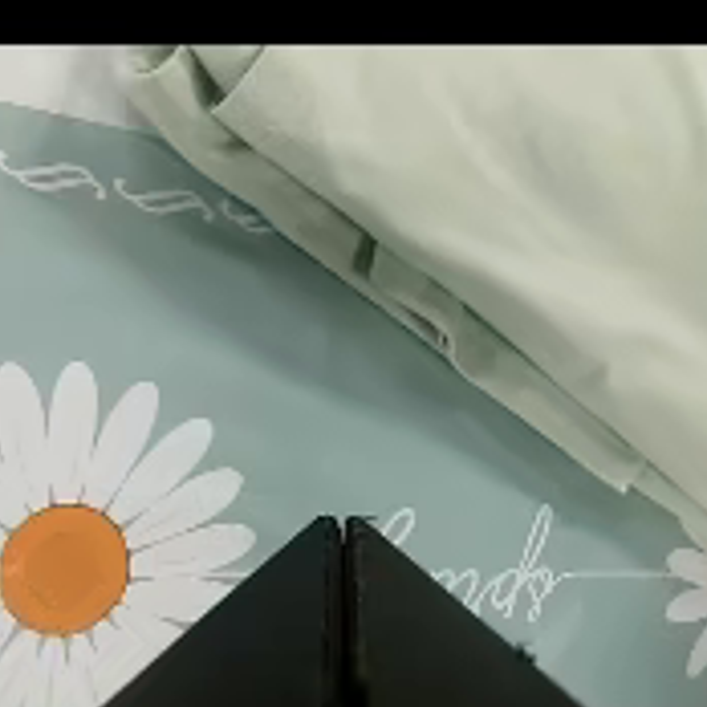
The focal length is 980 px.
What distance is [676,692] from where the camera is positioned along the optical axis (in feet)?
1.318

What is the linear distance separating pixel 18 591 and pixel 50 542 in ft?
0.052

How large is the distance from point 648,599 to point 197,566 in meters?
0.198

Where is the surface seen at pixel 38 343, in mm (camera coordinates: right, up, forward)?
(-89, 3, 277)

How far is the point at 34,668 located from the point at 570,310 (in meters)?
0.230

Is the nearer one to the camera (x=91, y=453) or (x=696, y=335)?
(x=91, y=453)

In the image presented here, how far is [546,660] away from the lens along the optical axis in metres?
0.367

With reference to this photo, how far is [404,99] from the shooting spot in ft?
1.119

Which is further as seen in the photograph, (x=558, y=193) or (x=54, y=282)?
(x=558, y=193)

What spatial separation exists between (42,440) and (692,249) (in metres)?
0.275

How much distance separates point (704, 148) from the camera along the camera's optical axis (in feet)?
1.358

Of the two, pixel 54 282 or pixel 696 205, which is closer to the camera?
pixel 54 282

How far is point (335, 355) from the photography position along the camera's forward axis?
1.072 ft

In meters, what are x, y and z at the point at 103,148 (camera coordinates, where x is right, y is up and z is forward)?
(-0.073, 0.060, 0.290)

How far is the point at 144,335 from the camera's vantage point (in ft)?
0.962

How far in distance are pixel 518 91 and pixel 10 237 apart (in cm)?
19.3

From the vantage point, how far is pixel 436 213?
1.143ft

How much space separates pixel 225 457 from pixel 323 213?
0.087m

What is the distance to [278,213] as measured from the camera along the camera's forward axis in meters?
0.317

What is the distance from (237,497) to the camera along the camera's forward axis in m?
0.306

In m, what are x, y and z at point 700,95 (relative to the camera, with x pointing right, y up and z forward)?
(0.145, 0.108, 0.413)
